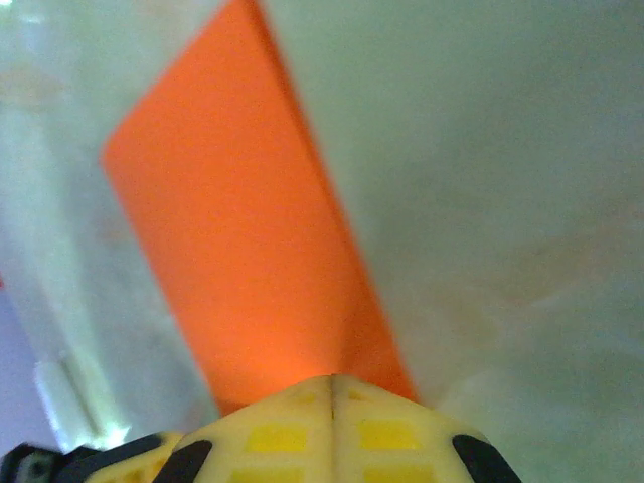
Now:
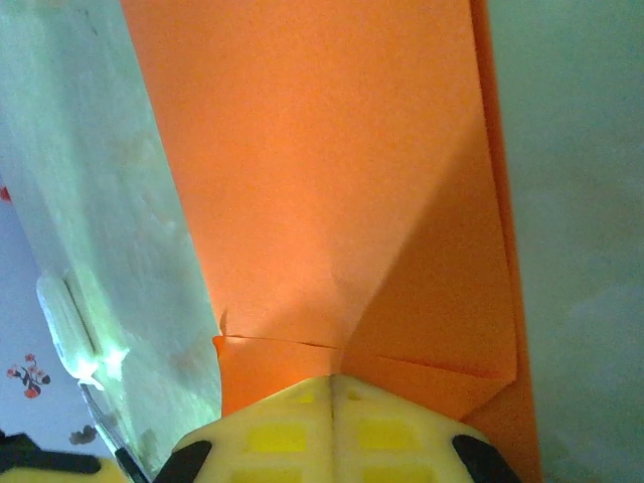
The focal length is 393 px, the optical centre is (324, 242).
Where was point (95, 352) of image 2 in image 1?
[96, 433]
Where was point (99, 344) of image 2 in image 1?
[101, 425]
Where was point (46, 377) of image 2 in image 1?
hidden
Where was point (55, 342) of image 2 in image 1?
[55, 429]
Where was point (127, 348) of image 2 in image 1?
[128, 426]
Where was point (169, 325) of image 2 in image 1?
[170, 401]
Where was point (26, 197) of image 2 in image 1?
[23, 287]
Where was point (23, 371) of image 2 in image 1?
hidden
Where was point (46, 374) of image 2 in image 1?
hidden
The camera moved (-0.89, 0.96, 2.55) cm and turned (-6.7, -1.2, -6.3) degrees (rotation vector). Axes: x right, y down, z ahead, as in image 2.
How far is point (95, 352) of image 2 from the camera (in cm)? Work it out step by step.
In image 1: (96, 433)
Lens distortion: small
Without the rotation = (96, 433) rotated by (6.7, 1.2, 6.3) degrees = (101, 353)
Disparity in x = 101 - 95 = 6 px, too small to triangulate
Estimated depth: about 38.3 cm
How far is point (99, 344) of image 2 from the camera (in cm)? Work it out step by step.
In image 1: (101, 425)
Lens distortion: small
Without the rotation = (101, 425) rotated by (6.7, 1.2, 6.3) degrees = (106, 347)
Disparity in x = 106 - 99 = 7 px, too small to triangulate
Estimated depth: about 35.2 cm
